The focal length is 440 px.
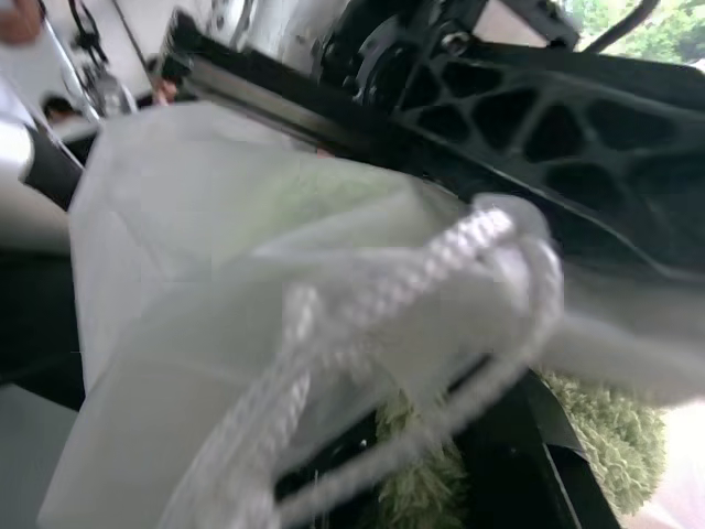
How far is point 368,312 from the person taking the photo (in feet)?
0.188

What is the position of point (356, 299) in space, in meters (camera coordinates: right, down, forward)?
(0.001, 0.005, 0.058)

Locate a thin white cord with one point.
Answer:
[441, 259]

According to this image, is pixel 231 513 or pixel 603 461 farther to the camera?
pixel 603 461

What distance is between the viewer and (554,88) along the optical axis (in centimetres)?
6.1

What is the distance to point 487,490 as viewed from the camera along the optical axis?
57 mm

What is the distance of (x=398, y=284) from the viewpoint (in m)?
0.056

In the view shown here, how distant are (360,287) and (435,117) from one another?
37mm

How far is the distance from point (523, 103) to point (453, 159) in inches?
0.56

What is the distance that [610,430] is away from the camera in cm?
7.8

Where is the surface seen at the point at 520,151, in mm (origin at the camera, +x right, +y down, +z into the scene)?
(26, -17, 64)

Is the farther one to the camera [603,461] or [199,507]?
[603,461]

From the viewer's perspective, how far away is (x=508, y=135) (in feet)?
0.216

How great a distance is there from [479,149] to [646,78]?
0.025 meters

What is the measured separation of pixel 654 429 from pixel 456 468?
0.042 metres

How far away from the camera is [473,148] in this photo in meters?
0.071

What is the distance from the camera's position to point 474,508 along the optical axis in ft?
0.192
